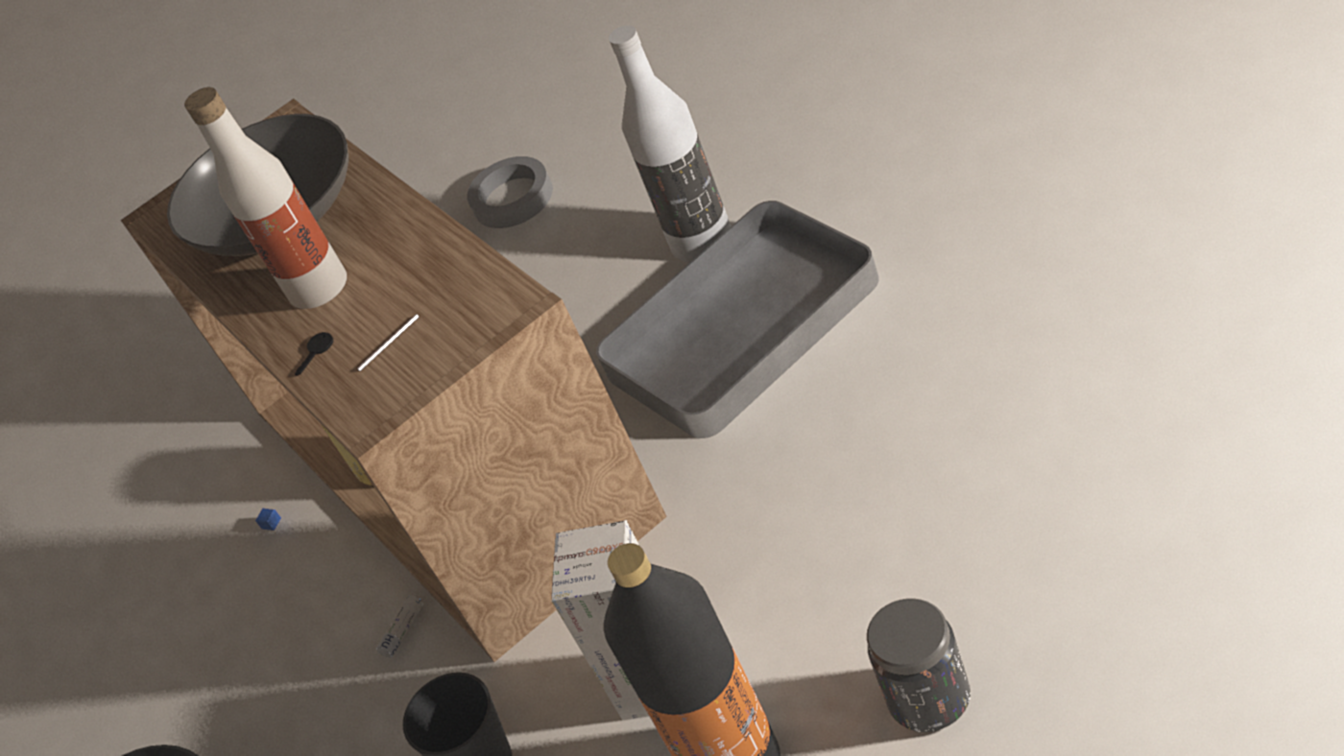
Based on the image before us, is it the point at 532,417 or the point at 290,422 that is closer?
the point at 532,417

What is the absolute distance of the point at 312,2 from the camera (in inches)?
102.92

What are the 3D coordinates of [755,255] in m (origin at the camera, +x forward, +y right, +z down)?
(1.940, 0.095, -0.139)

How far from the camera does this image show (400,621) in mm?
1712

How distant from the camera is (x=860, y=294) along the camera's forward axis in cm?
184.1

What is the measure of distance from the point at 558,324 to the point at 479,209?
63.6 cm

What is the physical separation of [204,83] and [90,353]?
54.7 cm

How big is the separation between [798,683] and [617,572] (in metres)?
0.33

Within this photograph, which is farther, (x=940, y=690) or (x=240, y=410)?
(x=240, y=410)

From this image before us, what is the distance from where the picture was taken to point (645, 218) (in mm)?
2045

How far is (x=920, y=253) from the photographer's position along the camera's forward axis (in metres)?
1.87

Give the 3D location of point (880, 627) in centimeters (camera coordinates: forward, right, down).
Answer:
(143.3, 17.6, 21.0)

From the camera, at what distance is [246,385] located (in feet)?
6.43

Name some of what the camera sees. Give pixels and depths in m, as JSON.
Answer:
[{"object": "tray", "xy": [737, 317], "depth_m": 1.882}, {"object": "key", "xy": [316, 347], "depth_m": 1.548}]

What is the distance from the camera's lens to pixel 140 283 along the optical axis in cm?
225.6

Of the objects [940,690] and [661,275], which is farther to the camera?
[661,275]

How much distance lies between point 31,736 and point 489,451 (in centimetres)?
64.1

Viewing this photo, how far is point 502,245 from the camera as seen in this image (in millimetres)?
2090
